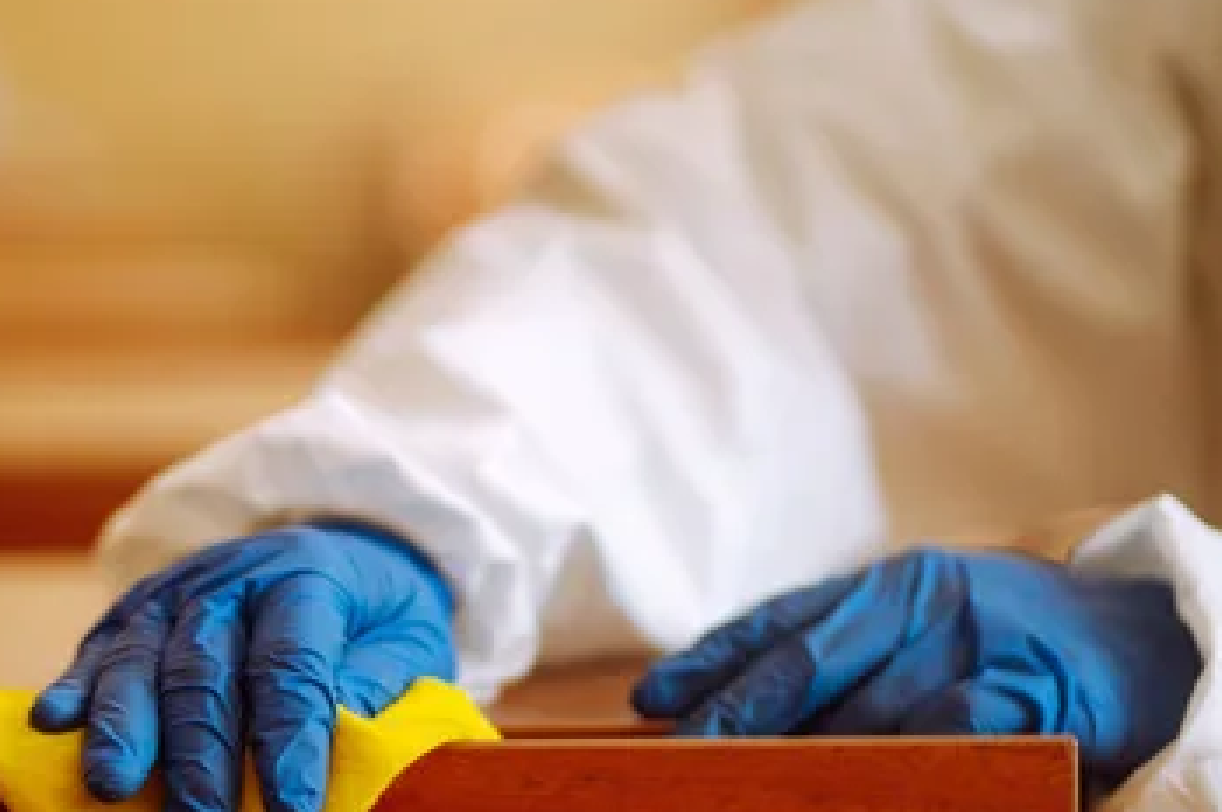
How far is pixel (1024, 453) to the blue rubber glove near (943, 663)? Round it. 0.4 meters
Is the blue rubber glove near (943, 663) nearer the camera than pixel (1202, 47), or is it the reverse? the blue rubber glove near (943, 663)
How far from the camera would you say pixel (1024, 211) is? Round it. 1.5 meters
